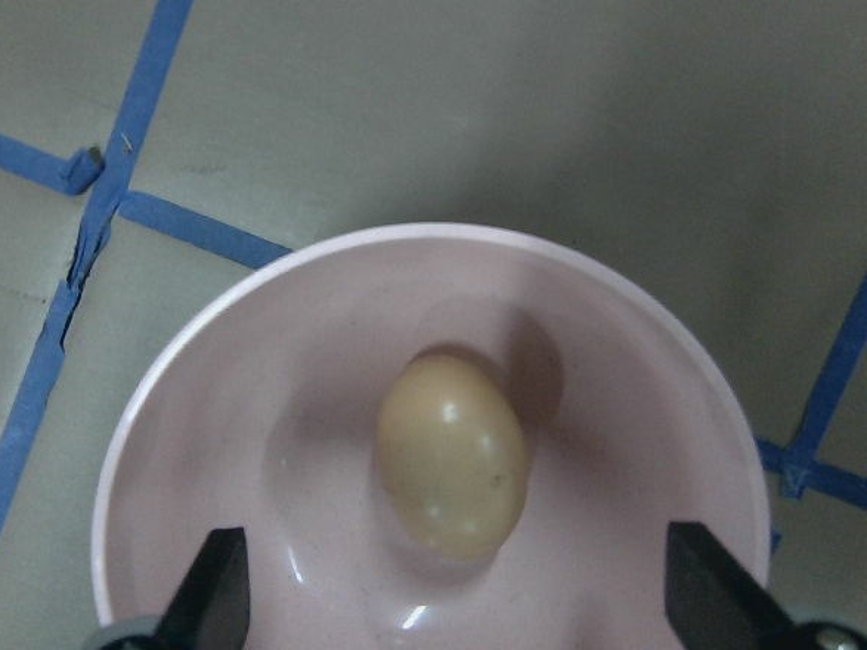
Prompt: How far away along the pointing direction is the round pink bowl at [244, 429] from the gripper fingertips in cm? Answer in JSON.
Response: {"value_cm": 3.9}

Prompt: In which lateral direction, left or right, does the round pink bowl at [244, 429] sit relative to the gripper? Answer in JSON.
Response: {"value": "left"}

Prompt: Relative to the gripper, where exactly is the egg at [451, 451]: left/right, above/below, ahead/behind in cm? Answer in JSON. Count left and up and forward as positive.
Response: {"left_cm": -0.2, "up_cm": 1.5, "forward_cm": 2.2}

